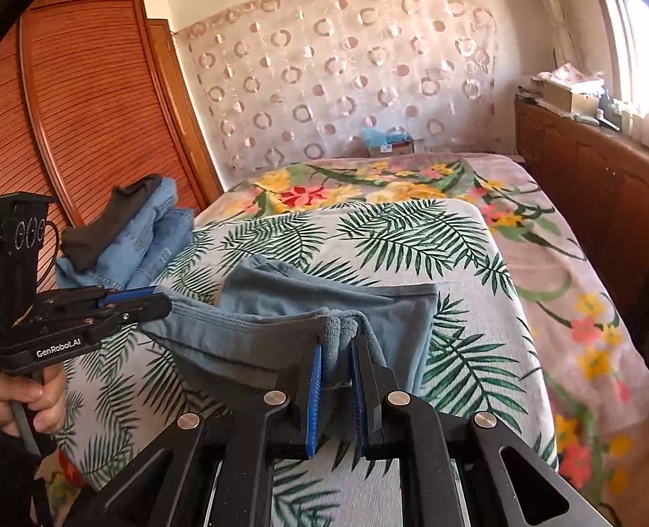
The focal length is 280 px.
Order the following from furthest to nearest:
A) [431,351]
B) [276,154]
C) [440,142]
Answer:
[276,154], [440,142], [431,351]

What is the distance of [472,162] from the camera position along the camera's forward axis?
1104mm

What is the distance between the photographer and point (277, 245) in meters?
0.39

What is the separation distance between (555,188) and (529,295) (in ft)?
3.81

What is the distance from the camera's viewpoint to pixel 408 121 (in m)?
1.70

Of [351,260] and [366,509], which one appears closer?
[366,509]

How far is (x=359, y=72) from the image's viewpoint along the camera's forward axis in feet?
5.17

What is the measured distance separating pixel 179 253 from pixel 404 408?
1.589ft

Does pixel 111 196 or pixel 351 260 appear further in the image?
pixel 111 196

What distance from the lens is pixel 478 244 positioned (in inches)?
11.55

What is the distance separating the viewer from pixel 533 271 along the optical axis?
0.55m

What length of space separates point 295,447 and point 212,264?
14.96 inches

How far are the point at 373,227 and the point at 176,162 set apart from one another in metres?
1.18

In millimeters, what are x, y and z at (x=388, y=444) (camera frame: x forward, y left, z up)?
(62, -16, -47)

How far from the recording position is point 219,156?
84.87 inches

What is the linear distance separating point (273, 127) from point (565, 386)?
7.072 feet

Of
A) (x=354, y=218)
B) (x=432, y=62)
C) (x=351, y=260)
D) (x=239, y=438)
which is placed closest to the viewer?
(x=239, y=438)

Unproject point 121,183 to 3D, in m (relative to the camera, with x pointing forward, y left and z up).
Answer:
(0.864, 0.780, 0.315)

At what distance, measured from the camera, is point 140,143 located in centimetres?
94.0

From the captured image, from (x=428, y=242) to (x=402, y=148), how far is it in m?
1.56

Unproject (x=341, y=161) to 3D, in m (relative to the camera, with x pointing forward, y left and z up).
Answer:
(1.376, -0.084, 0.516)

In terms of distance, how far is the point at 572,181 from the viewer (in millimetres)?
973

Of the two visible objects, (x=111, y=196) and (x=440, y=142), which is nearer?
(x=111, y=196)
